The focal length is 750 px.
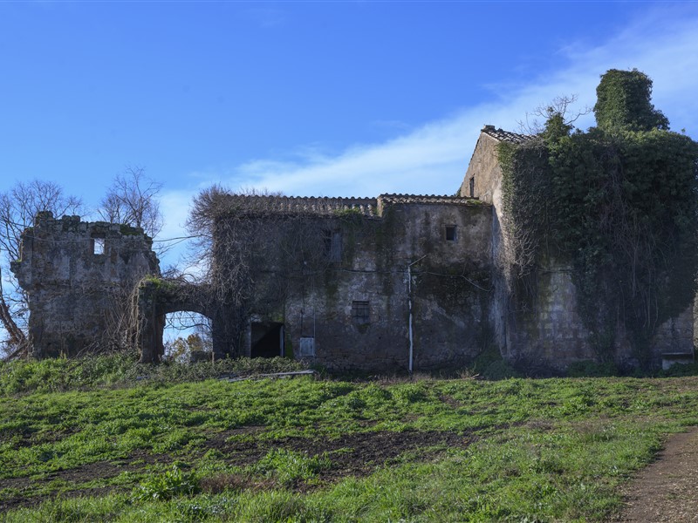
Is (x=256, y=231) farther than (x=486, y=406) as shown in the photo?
Yes

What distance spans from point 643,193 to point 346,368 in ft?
40.5

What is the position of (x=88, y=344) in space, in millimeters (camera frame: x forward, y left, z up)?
(29825, 10372, -3319)

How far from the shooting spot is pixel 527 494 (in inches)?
425

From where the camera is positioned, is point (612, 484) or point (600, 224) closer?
point (612, 484)

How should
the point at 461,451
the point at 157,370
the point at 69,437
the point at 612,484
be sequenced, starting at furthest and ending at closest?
1. the point at 157,370
2. the point at 69,437
3. the point at 461,451
4. the point at 612,484

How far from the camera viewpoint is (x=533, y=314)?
2637cm

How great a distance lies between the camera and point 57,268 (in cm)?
3078

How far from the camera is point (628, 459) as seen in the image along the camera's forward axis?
12.1 meters

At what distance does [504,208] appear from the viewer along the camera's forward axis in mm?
27368

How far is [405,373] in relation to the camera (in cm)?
2694

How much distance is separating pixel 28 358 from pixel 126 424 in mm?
13172

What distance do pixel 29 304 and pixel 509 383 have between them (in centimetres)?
2003

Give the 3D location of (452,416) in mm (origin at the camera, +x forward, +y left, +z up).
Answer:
(17810, -2460, -3685)

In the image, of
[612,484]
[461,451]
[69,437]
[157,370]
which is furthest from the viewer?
[157,370]

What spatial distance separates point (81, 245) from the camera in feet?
102

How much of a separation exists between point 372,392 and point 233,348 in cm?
792

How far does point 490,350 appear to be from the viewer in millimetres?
27385

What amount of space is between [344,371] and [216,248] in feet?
21.3

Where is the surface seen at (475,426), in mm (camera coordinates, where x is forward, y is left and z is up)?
(16575, -2812, -3662)

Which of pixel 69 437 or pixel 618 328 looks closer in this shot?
pixel 69 437

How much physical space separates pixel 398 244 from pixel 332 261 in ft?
8.50

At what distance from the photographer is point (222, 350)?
2691cm
